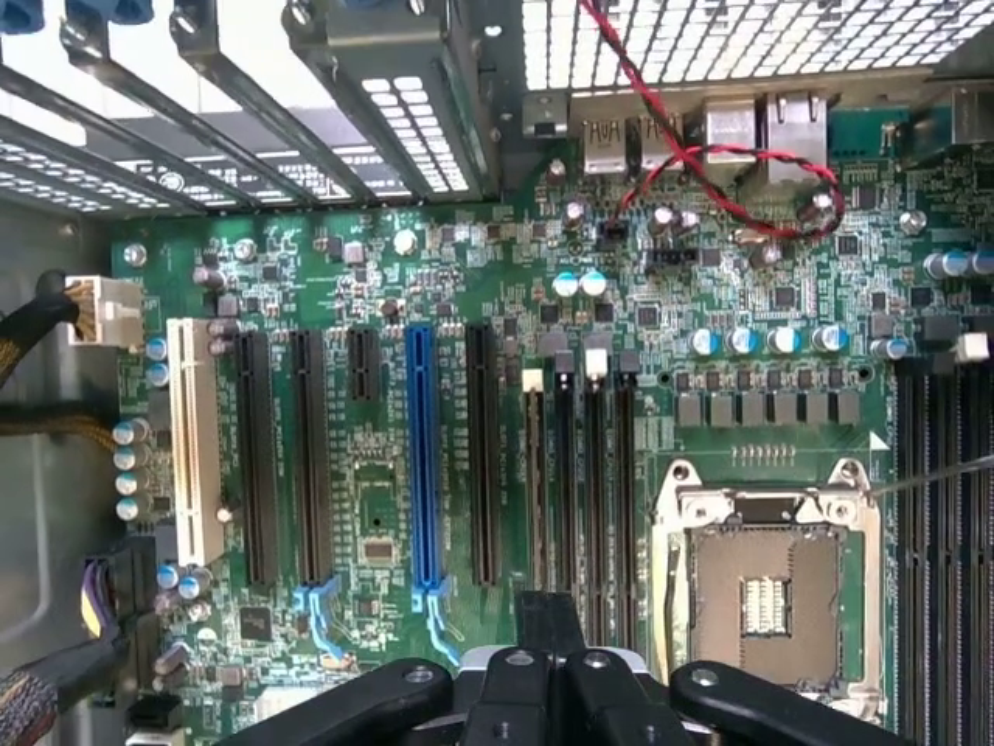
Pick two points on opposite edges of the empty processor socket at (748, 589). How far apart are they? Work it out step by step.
Actual size ≈ 7.8 cm
Edges: (651, 589), (881, 589)
Apparent size = 881 - 651 = 230 px
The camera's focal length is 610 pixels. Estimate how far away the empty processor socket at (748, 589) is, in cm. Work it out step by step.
Distance = focal length · actual size / apparent size = 610 · 7.8 / 230 = 20.7 cm
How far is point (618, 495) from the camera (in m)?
0.21
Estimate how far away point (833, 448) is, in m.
0.21
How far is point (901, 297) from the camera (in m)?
0.20
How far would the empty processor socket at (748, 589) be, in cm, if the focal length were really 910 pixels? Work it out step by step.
Distance = focal length · actual size / apparent size = 910 · 7.8 / 230 = 30.9 cm
